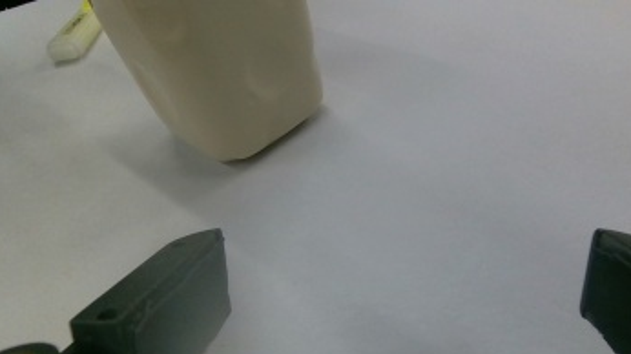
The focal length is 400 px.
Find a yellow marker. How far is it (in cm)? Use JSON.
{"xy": [73, 31], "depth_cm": 33.2}
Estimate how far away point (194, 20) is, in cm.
15.5
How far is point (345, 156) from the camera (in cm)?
21.1
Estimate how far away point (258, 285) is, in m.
0.16
